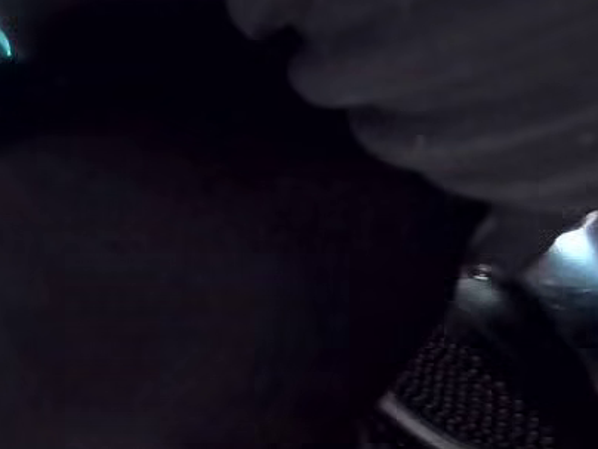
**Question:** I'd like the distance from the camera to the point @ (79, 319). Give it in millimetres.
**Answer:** around 60 mm

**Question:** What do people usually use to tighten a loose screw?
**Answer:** A screwdriver

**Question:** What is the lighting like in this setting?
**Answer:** Very dim, mostly in shadow

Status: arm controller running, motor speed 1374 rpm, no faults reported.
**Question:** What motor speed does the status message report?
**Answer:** 1374 rpm

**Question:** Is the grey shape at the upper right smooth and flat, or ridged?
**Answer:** Ridged, with fold-like bands

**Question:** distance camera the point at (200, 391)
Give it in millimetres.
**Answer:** around 62 mm

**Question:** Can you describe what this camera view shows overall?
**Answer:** The view is very dark, and a large black area fills much of it. A grey, ridged shape that looks soft hangs across the upper right. At the lower right there is a dark, bumpy textured surface next to some shiny, bright patches.

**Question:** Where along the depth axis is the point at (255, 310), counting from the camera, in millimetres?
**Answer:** around 65 mm

